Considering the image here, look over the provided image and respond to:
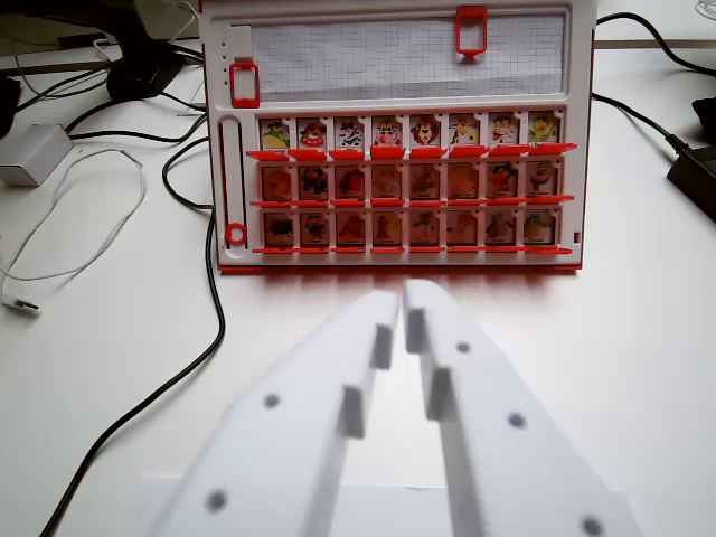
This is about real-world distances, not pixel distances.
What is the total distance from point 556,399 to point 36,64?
0.889 m

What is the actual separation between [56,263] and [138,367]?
15.6 centimetres

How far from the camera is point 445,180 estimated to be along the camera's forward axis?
1.048 ft

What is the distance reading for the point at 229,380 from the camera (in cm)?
28.1

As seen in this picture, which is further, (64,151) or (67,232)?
(64,151)

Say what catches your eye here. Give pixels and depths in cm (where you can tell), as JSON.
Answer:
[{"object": "red-framed flap board", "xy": [397, 145], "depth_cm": 29.6}, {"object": "grey adapter", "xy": [31, 152], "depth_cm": 42.7}, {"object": "black cable", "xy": [222, 330]}]

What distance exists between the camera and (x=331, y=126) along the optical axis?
0.319 m

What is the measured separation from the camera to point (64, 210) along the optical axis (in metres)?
0.406

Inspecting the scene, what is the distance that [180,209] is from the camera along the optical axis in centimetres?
40.0

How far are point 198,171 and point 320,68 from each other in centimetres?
20.4

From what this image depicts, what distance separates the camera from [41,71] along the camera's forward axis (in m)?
0.633

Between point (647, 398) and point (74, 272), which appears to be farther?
point (74, 272)

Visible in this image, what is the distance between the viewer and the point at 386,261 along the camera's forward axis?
329 millimetres

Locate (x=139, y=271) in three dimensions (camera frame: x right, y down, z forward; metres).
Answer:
(-0.201, 0.013, 0.351)

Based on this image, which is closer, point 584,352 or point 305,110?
point 584,352

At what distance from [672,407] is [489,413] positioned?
0.891 feet

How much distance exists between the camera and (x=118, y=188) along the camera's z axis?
42.6 cm

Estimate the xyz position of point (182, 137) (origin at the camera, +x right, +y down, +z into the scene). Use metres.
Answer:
(-0.221, -0.149, 0.479)
